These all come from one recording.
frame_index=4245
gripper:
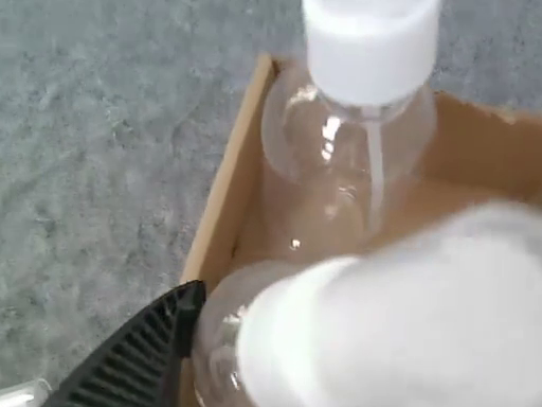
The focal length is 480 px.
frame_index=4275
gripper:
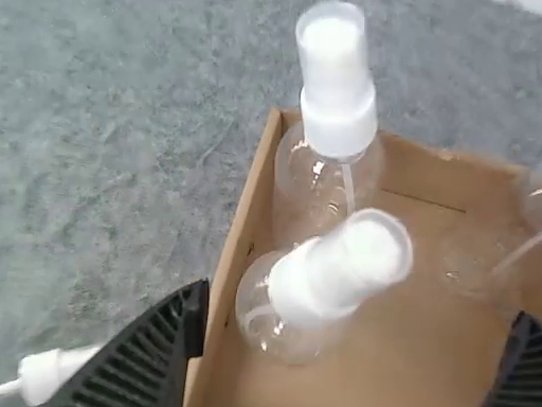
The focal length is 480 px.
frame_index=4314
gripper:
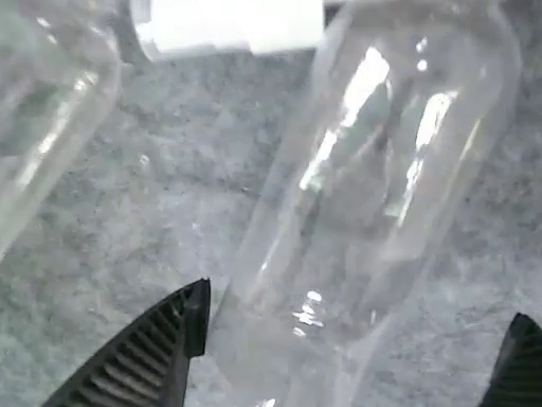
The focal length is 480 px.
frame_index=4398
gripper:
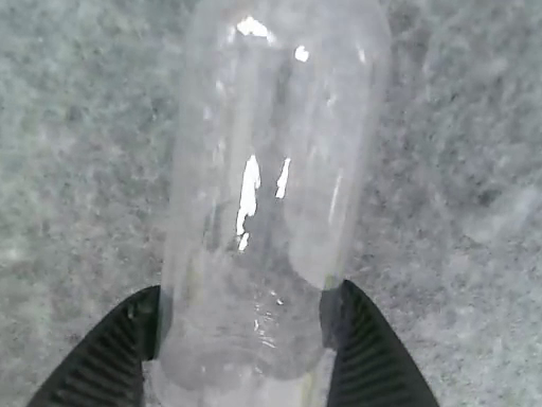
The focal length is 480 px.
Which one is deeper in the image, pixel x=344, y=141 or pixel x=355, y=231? pixel x=355, y=231
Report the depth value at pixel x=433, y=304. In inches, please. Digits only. 6.2
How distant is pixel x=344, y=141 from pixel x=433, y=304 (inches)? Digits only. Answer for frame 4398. 2.8
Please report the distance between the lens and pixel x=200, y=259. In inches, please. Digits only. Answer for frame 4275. 10.0
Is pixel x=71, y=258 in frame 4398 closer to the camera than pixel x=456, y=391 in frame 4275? yes
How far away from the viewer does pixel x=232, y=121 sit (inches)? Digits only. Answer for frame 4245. 9.3
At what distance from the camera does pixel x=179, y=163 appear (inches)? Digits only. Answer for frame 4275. 10.9
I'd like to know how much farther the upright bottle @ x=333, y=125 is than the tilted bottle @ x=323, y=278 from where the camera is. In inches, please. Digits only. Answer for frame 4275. 1.0
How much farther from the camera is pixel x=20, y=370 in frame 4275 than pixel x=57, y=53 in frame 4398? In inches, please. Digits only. 3.7
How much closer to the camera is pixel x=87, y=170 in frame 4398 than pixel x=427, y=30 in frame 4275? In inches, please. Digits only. 7.7
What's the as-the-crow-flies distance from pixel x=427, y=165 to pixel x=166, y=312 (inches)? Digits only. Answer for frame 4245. 5.6
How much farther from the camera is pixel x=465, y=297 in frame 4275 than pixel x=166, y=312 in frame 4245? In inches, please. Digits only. 5.3
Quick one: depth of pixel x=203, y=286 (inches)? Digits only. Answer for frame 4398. 5.1
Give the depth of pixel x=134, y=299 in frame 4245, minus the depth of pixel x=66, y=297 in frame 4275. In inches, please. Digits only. -1.7
